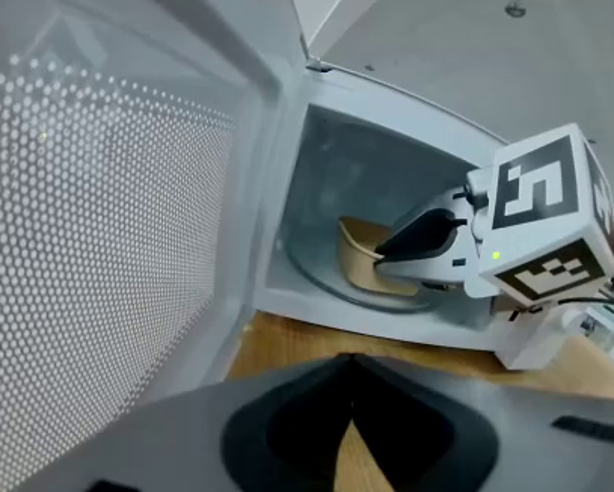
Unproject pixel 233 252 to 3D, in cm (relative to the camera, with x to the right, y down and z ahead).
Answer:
(-5.0, 0.5, 15.3)

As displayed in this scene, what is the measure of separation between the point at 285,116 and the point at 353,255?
0.153 m

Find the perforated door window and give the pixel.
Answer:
(44, 230)

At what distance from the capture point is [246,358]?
0.198 meters

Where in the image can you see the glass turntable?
[310, 272]

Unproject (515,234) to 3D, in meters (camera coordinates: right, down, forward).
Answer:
(0.103, -0.005, 0.085)

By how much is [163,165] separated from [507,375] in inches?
15.89

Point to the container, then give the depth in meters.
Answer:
(368, 257), 0.229 meters

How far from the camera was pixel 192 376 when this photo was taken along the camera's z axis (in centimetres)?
12.3

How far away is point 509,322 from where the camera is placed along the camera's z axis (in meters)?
0.214

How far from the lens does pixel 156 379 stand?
0.092 m

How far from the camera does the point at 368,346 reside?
0.237 meters

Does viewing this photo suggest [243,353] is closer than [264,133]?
No

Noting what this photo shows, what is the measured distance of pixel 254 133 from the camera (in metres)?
0.122

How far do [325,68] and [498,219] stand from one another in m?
0.163

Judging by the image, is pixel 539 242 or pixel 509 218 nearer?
pixel 539 242

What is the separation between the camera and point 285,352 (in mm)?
214

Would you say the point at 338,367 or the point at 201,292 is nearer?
the point at 338,367

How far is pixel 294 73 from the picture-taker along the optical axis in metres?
0.125

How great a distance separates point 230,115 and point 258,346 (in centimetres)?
19.7
